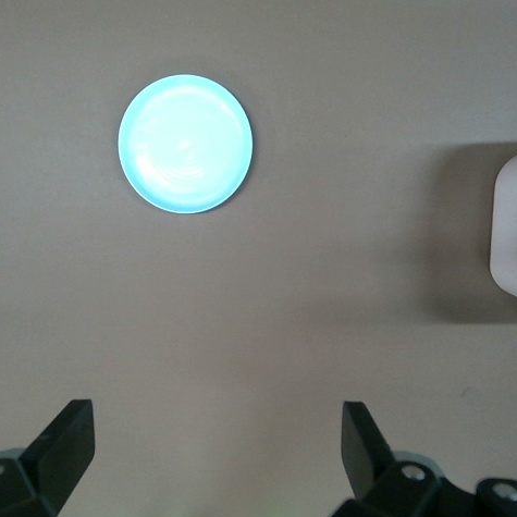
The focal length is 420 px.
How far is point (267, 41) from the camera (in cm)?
57.0
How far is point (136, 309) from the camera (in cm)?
63.1
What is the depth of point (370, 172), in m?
0.590
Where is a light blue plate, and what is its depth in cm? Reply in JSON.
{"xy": [186, 136], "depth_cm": 58.5}
